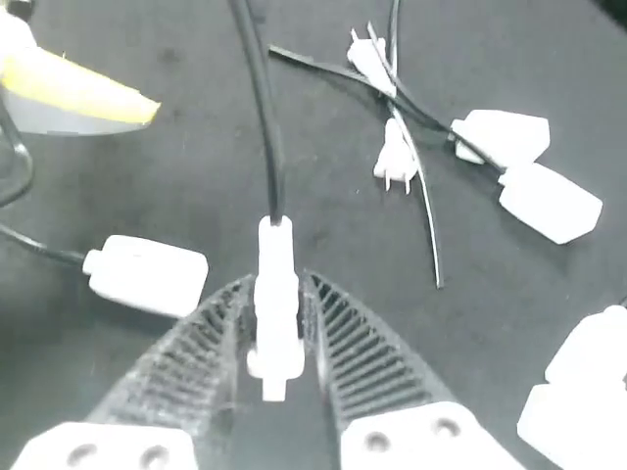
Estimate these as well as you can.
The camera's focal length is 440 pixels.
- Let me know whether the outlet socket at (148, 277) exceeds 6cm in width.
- no
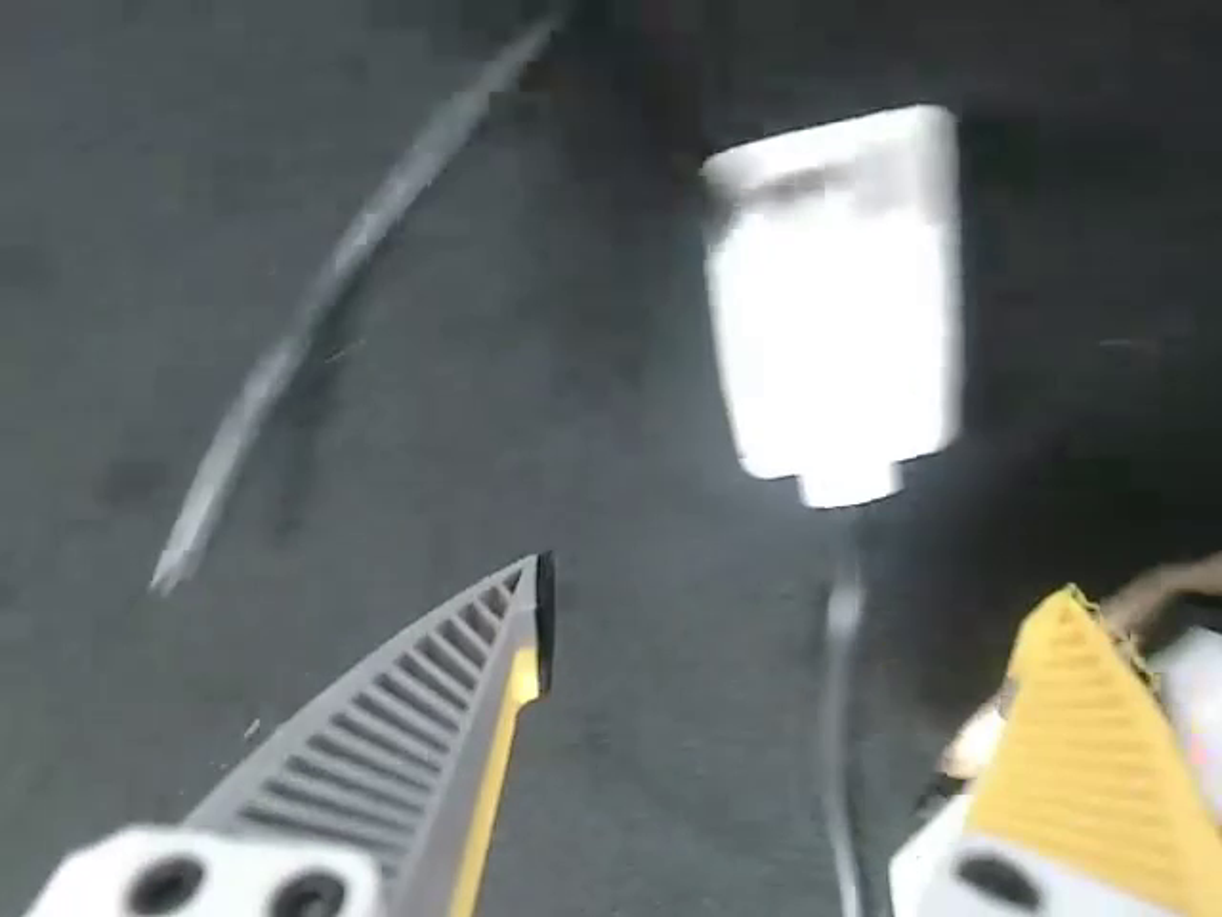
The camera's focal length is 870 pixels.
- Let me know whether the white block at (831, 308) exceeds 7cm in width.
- no
